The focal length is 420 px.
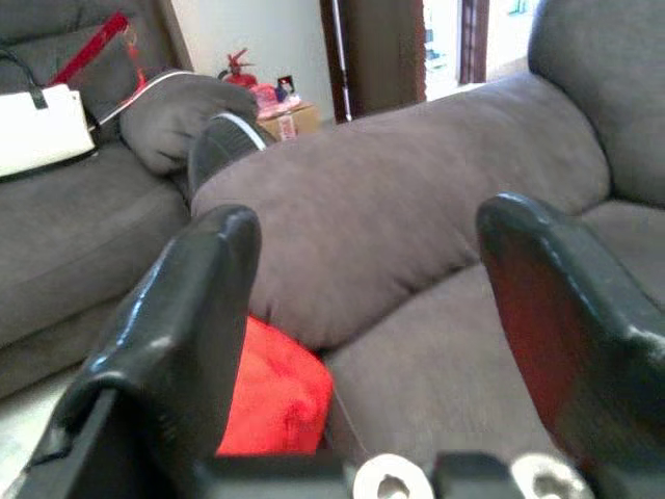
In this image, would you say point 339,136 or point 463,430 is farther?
point 339,136

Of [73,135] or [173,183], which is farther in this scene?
[73,135]

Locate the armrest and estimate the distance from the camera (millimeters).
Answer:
(396, 187), 470 millimeters

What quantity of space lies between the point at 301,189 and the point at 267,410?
232 mm

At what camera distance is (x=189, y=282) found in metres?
0.064

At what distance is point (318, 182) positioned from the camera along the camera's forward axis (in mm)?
465

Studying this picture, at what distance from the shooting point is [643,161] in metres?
0.544

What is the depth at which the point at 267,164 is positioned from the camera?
49.3cm

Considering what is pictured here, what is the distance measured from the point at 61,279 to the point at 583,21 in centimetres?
101.3

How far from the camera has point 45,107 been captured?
104.5cm

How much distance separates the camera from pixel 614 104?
1.837ft

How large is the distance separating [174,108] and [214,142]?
0.213 metres

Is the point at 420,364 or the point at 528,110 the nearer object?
the point at 420,364

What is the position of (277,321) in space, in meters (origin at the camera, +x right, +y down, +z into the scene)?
(-0.049, 0.078, 0.419)

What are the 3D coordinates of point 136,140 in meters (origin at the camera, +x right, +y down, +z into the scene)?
(-0.434, -0.233, 0.963)

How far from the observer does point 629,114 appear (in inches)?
21.56

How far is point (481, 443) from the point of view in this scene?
318 millimetres

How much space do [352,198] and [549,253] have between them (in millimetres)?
389
